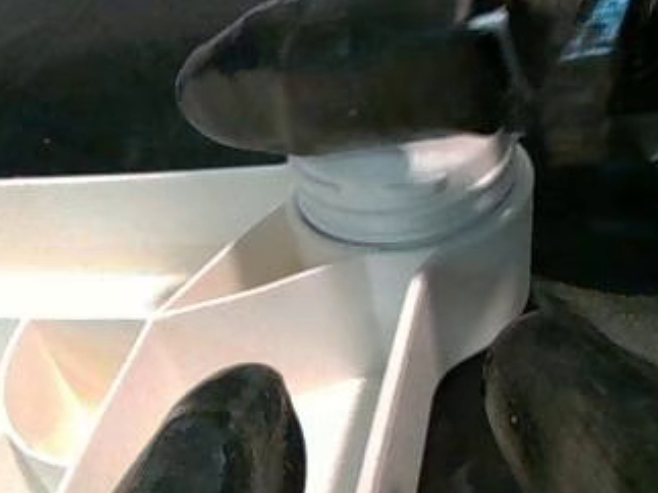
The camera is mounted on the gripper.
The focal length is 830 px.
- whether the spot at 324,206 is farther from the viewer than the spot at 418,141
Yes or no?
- Yes.
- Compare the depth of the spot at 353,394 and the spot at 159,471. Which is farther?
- The spot at 353,394.
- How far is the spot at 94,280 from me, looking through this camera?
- 206 millimeters.
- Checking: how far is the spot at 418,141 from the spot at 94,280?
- 104 millimeters.
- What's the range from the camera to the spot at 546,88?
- 125 millimeters.
